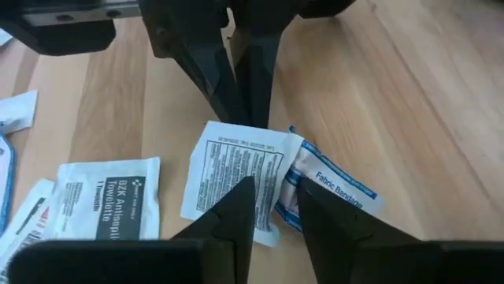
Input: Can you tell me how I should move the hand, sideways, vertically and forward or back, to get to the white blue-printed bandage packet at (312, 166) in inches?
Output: right 0.6 inches; up 0.3 inches; forward 0.1 inches
